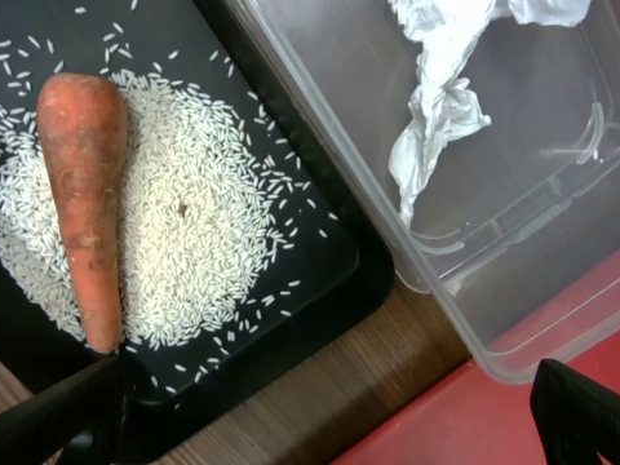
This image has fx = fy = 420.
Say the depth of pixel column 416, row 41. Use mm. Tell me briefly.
Around 234mm.
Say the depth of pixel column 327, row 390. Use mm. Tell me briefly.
Around 275mm.
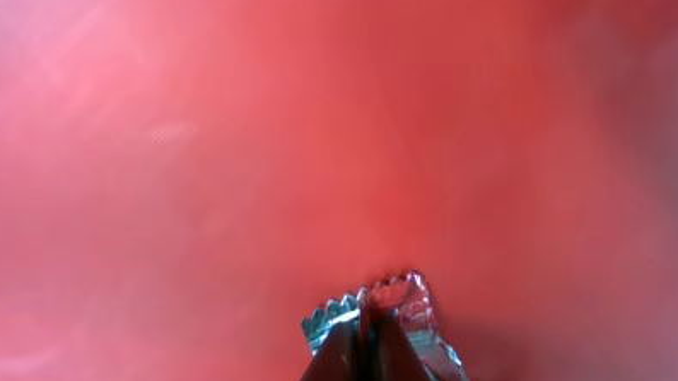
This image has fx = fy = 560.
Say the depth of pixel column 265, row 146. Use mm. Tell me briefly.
Around 93mm.
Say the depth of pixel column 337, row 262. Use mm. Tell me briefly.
Around 98mm.
